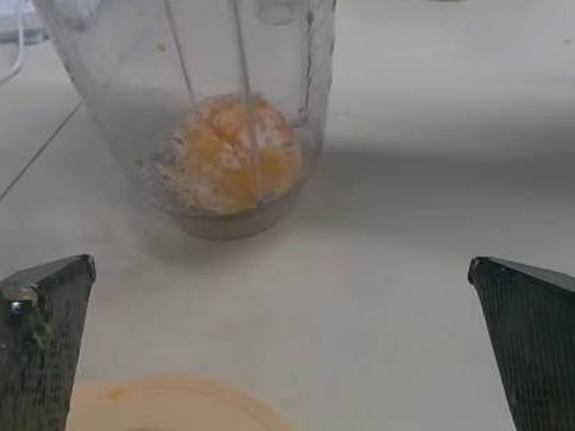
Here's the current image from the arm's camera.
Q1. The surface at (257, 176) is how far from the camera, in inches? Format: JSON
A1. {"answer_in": 9.2}

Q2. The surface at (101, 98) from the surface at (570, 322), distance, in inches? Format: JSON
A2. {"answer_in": 6.9}

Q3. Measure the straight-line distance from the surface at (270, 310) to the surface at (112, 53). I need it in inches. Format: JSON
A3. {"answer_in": 4.7}

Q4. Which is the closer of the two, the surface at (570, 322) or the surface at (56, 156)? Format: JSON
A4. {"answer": "surface at (570, 322)"}

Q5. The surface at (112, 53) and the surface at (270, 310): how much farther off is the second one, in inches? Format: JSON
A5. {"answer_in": 1.9}

